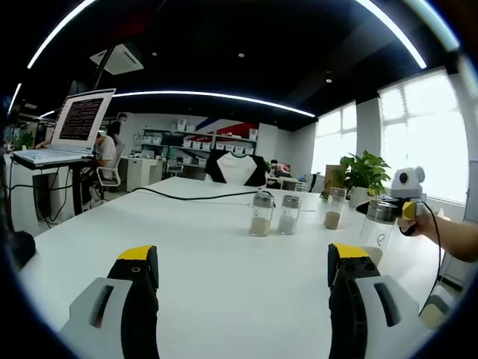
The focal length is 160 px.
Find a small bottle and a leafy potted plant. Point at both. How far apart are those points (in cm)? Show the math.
Small bottle: at (263, 203), depth ≈ 32.1 cm
Leafy potted plant: at (362, 176), depth ≈ 75.3 cm
Offset in the image plane ≈ 67.8 cm
Depth offset = 75.3 − 32.1 = 43.2 cm
Distance = √(offset in the image plane² + depth offset²) = √(67.8² + 43.2²) = 80.4 cm
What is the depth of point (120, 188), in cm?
268.2
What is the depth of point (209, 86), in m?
3.260
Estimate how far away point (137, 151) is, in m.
4.467
